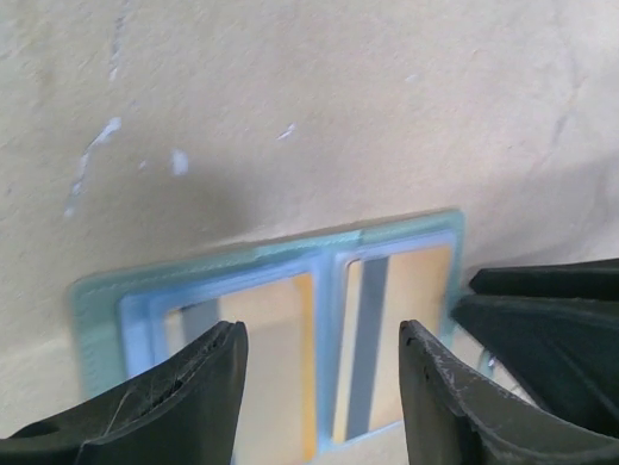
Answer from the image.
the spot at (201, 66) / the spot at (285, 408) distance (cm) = 13.1
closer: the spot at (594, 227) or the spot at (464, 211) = spot at (464, 211)
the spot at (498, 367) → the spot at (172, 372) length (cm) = 23.5
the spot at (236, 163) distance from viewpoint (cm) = 16.6
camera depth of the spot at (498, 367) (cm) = 28.5
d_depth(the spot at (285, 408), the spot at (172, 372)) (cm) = 10.2
